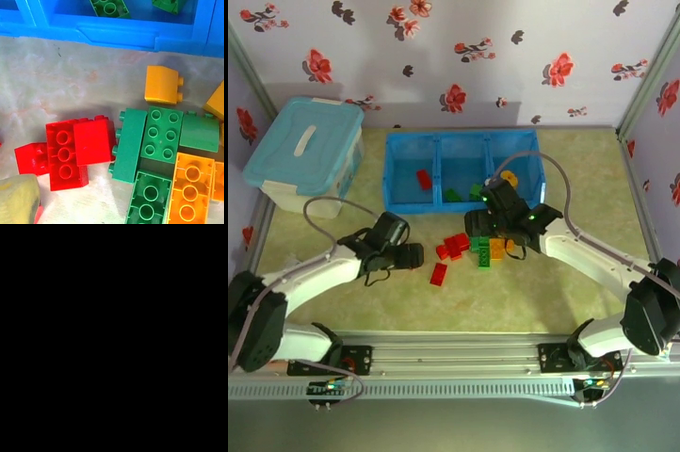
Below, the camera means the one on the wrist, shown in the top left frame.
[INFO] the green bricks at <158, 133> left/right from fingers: right: 24 mm
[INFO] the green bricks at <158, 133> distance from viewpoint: 214 mm
